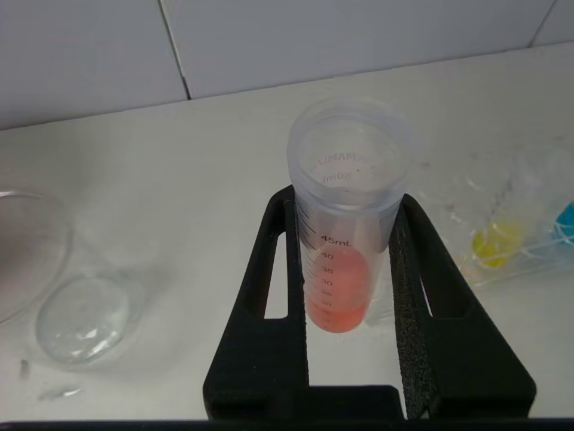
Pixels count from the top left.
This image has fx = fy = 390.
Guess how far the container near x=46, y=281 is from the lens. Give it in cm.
Close to 30.8 centimetres.
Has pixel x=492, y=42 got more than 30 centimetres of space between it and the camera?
Yes
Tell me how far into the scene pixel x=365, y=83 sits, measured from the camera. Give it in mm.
I'd estimate 409 millimetres.
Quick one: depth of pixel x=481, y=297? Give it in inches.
Around 11.5 inches.
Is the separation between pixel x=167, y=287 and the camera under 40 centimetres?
Yes
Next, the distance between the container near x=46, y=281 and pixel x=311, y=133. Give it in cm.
About 28.5 centimetres, straight-line.
